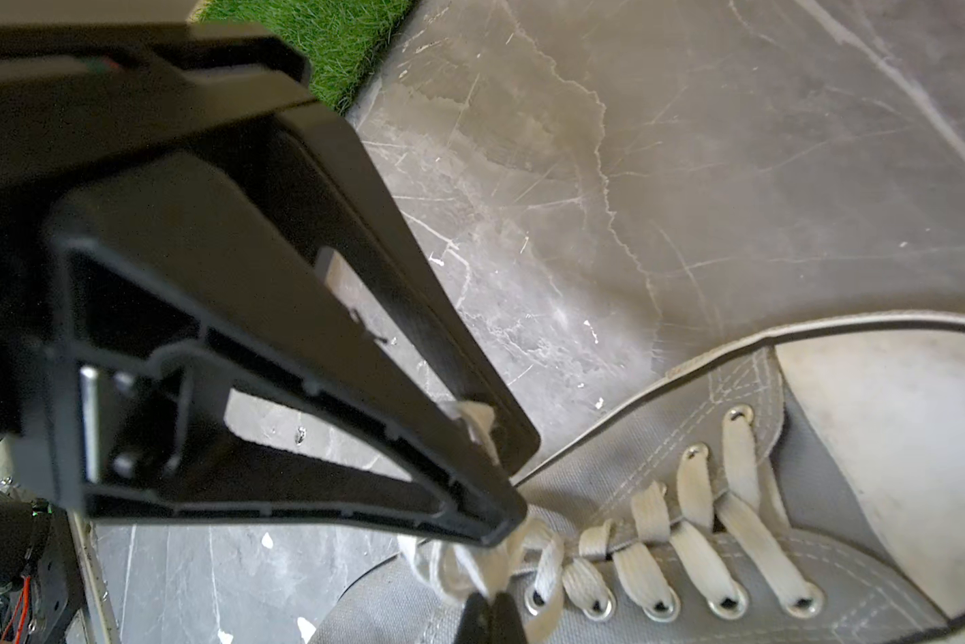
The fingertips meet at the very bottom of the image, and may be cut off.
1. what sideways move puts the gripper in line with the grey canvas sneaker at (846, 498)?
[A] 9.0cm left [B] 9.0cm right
B
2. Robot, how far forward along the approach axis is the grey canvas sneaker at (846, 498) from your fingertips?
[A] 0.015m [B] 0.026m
B
